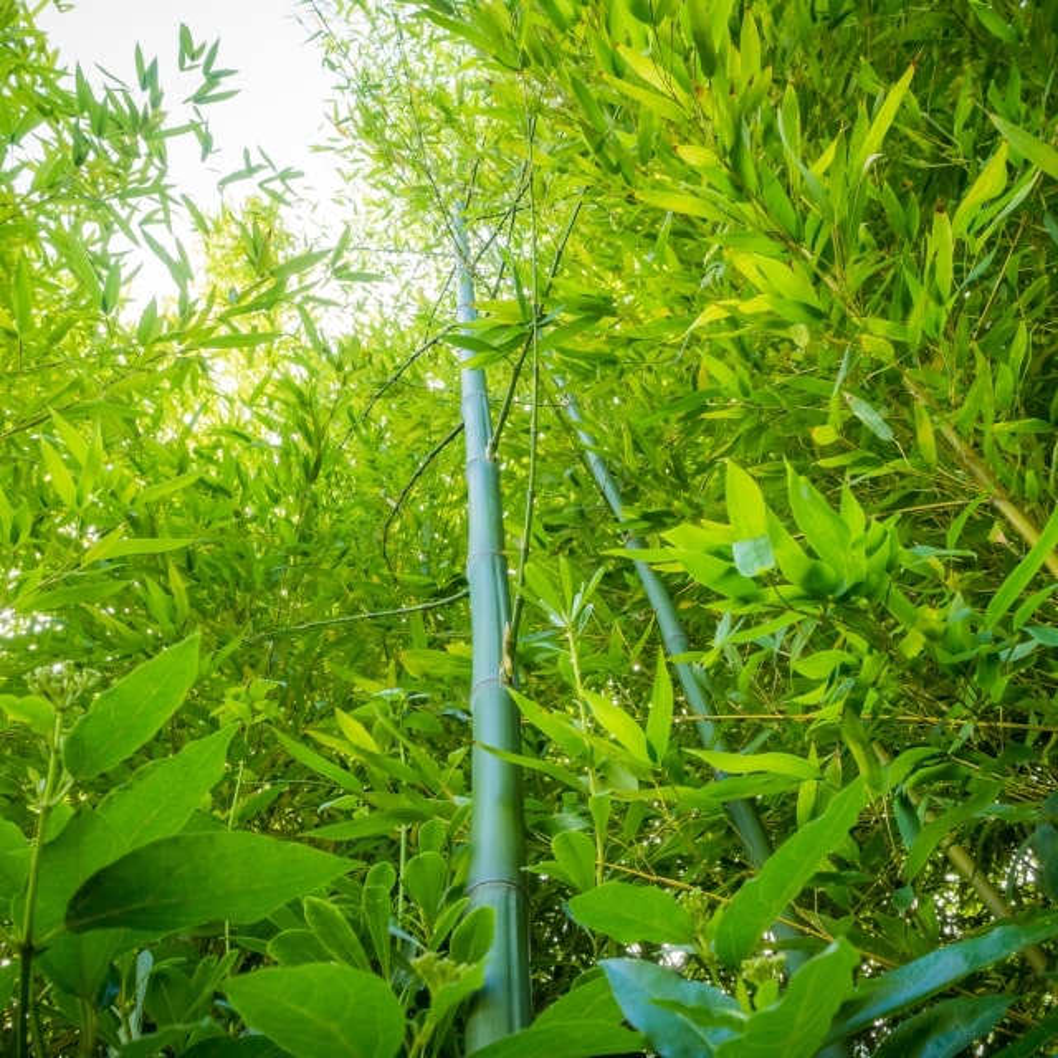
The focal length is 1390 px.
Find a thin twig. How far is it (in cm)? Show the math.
Pixel: (359, 617)
Edge pixels: (247, 638), (468, 594)
Apparent size = sqrt((468 - 247)^2 + (638 - 594)^2) = 225 px
True size ≈ 25.0 cm
Depth = focal length * true size / apparent size = 1390 * 25.0 / 225 = 154.4 cm
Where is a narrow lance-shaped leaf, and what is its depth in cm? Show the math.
Pixel: (786, 875)
Edge pixels: (718, 954), (863, 782)
Apparent size = sqrt((863 - 718)^2 + (954 - 782)^2) = 225 px
True size ≈ 11.4 cm
Depth = focal length * true size / apparent size = 1390 * 11.4 / 225 = 70.4 cm
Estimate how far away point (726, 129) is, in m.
1.233
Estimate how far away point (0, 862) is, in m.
0.728
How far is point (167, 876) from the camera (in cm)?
68.5
